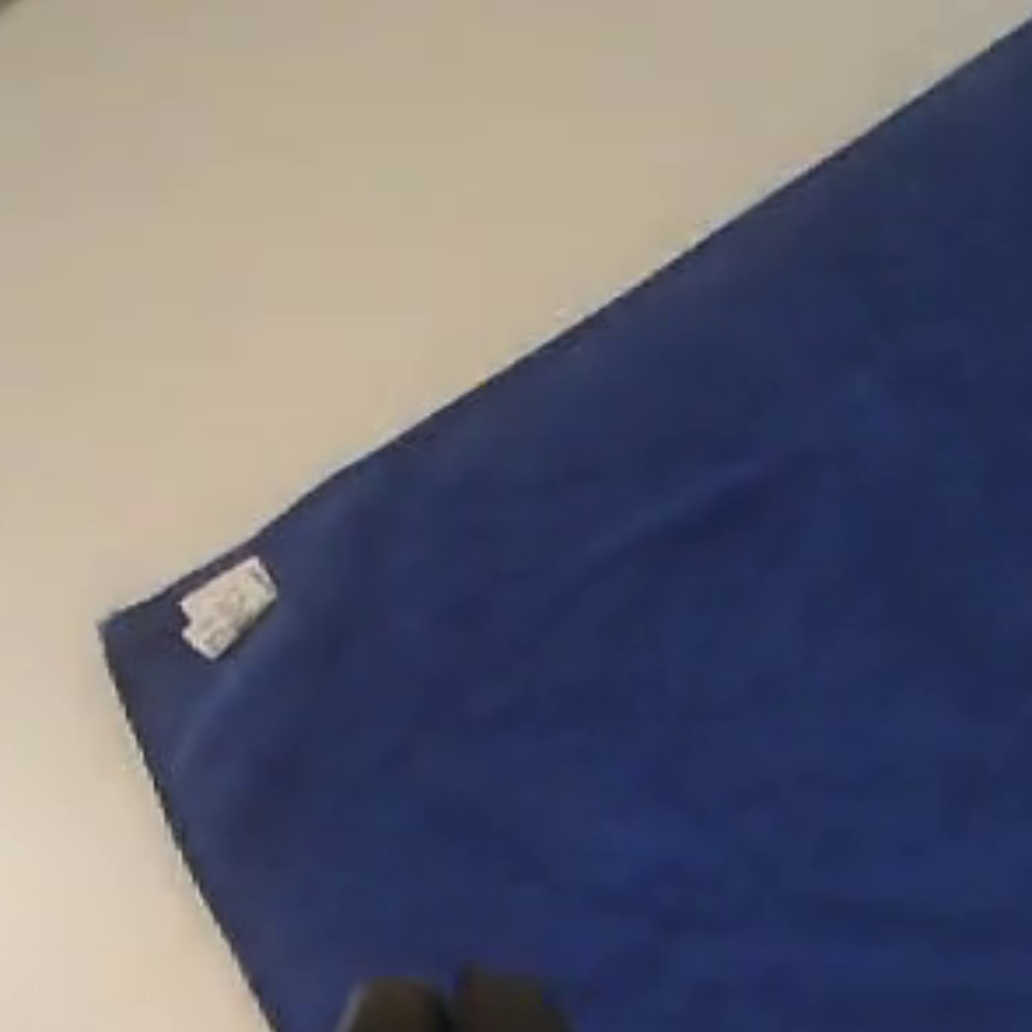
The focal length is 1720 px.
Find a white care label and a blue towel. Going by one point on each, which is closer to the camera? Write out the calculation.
White care label: at (232, 599), depth ≈ 51.6 cm
Blue towel: at (956, 662), depth ≈ 44.7 cm
Comparison: 44.7 < 51.6
Closer to the camera: blue towel
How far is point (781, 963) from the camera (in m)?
0.436
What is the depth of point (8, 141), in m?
0.611
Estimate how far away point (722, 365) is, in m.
0.495
